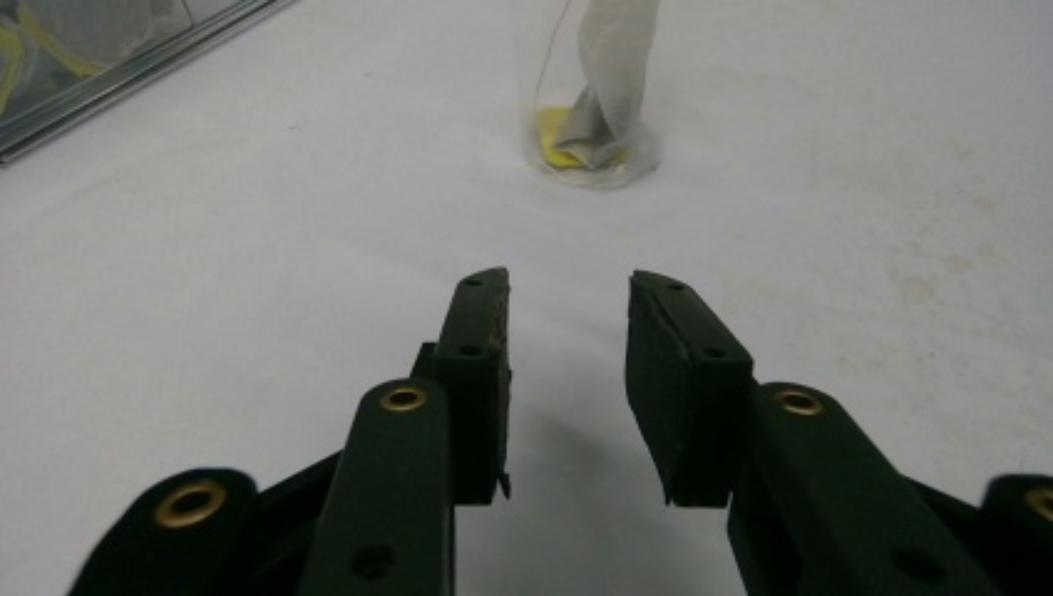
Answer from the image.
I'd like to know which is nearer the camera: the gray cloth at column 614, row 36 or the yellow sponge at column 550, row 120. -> gray cloth
